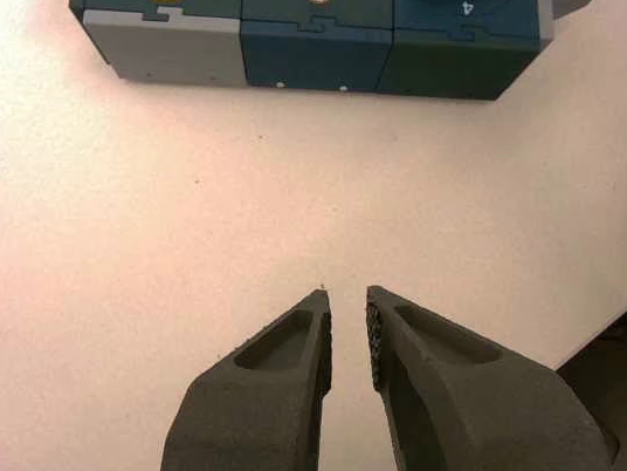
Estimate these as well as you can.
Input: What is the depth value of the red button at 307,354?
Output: No red button in view, so I can't say.
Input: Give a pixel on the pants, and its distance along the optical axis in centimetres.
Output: The camera can't see the pants from here.
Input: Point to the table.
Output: 114,254
